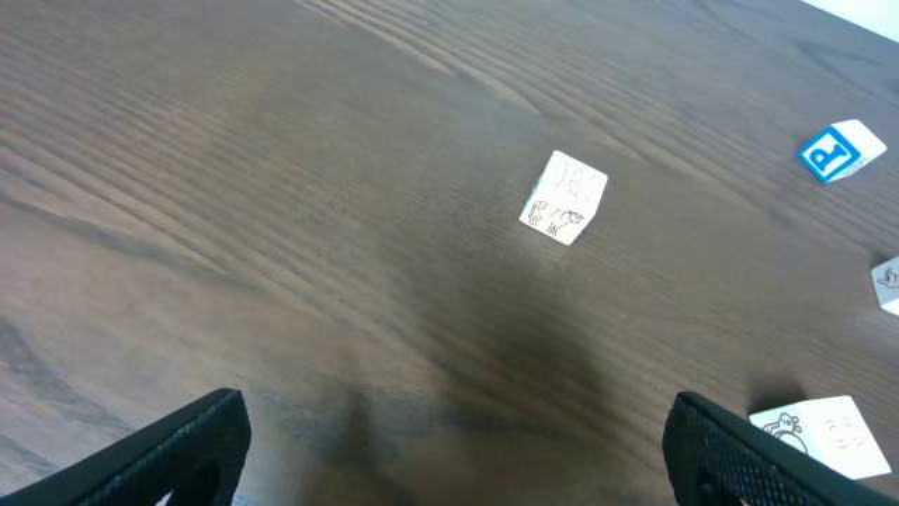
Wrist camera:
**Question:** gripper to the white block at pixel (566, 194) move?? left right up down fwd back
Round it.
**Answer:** Right 0.05 m, up 0.00 m, forward 0.14 m

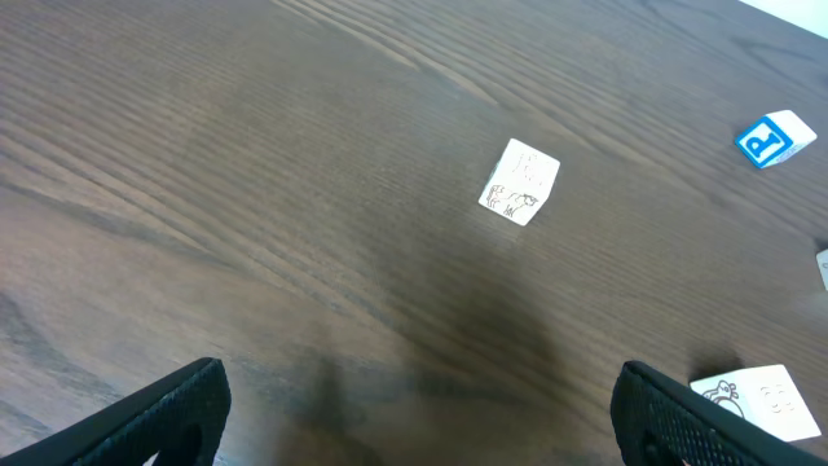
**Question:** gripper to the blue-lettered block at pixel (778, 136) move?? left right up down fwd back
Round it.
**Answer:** Right 0.26 m, up 0.00 m, forward 0.23 m

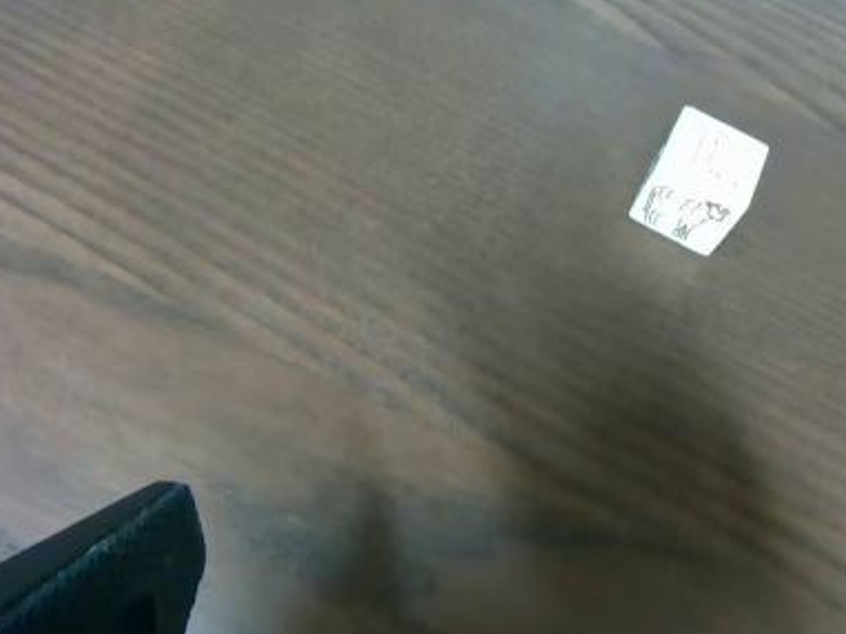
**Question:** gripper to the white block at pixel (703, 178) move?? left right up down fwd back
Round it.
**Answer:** Right 0.05 m, up 0.00 m, forward 0.14 m

